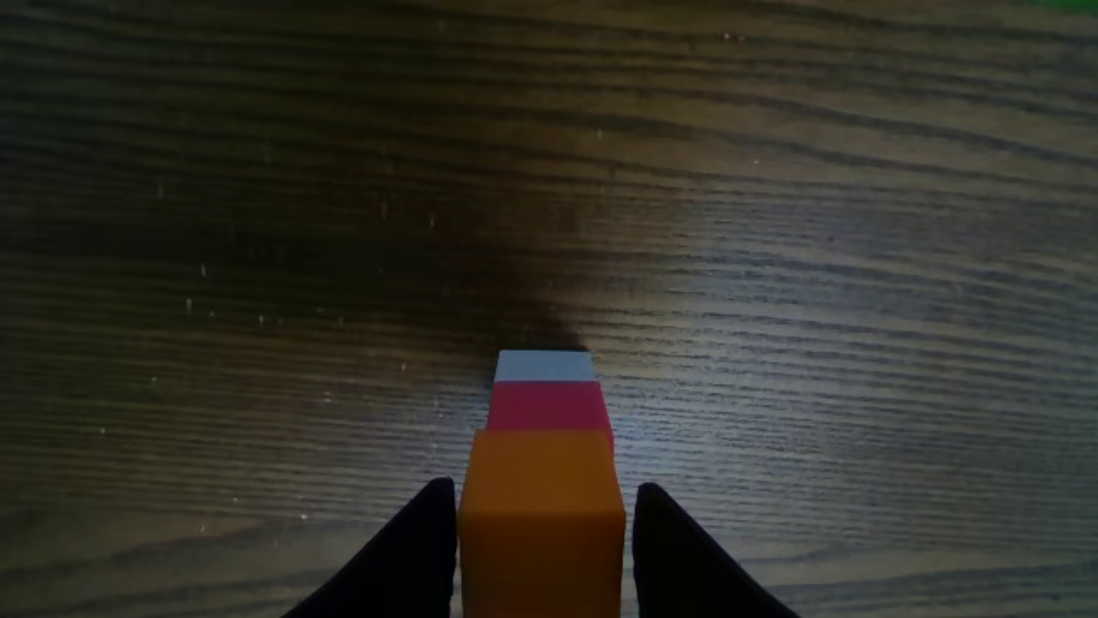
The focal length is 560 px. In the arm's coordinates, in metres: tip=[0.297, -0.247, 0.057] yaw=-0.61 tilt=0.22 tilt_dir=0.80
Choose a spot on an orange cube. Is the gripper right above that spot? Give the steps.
Orange cube: pixel (541, 541)
Going straight down, the gripper lands at: (539, 515)
Error right in the image ≈ 0.000 m
Error up in the image ≈ 0.002 m
Image right, in the arm's axes = (cos(yaw), sin(yaw)) = (cos(-0.61), sin(-0.61)) = (0.820, -0.573)
Image up, in the arm's axes = (-sin(yaw), cos(yaw)) = (0.573, 0.820)
Move = error right × image right + error up × image up = 0.000 × (0.820, -0.573) + 0.002 × (0.573, 0.820) = (0.001, 0.002) m
Target = tip + move = (0.297, -0.247) + (0.001, 0.002) = (0.298, -0.245) m
Length of the move = √(0.001² + 0.002²) = 0.002 m
Lined up (within 0.02 m)? 0.002 < 0.02, so yes
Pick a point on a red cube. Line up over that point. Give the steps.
Red cube: pixel (549, 407)
Going straight down, the gripper lands at: (539, 515)
Error right in the image ≈ 0.002 m
Error up in the image ≈ 0.009 m
Image right, in the arm's axes = (cos(yaw), sin(yaw)) = (cos(-0.61), sin(-0.61)) = (0.820, -0.573)
Image up, in the arm's axes = (-sin(yaw), cos(yaw)) = (0.573, 0.820)
Move = error right × image right + error up × image up = 0.002 × (0.820, -0.573) + 0.009 × (0.573, 0.820) = (0.007, 0.006) m
Target = tip + move = (0.297, -0.247) + (0.007, 0.006) = (0.304, -0.241) m
Length of the move = √(0.007² + 0.006²) = 0.009 m
Lined up before moving (within 0.02 m)? 0.009 < 0.02, so yes
